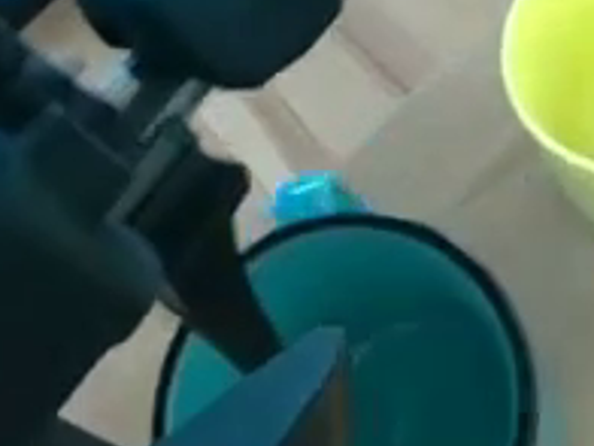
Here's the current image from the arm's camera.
how far past pixel (577, 201) is pixel (301, 135), depth-wise
Reply in plain English.
Roughly 27.0 centimeters farther from the camera.
Let me know the depth of pixel (174, 62). Reply in plain English.
Roughly 20.3 centimeters from the viewpoint.
Estimate the distance that separates pixel (174, 62) and pixel (4, 368). Reply in plain English.
Looks like 6.6 centimeters.
How far is pixel (580, 229) located from pixel (19, 317)? Reply in plain English.
Around 22.9 centimeters, point to point.
Tell me the distance from the viewpoint to pixel (489, 80). Reply in plain English.
It's about 37.5 centimeters away.
Need the farther of pixel (19, 317) and pixel (580, 229) from the camera. Reply in plain English.
That's pixel (580, 229).
Give me the direct distance from pixel (301, 135) to pixel (489, 80). Reply in plain English.
Close to 23.1 centimeters.
